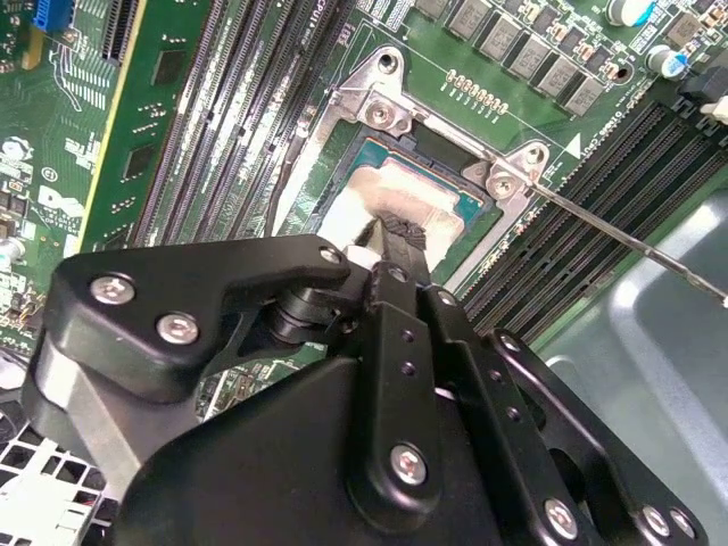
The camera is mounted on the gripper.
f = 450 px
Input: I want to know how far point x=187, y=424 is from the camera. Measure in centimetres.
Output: It's about 6.6cm away.
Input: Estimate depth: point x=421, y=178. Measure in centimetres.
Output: Its depth is about 14.5cm.
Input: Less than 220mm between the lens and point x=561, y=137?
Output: Yes.
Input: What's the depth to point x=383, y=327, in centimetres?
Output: 8.9cm, roughly.
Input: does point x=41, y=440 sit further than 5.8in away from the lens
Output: Yes.
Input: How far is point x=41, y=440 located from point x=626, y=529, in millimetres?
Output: 277mm
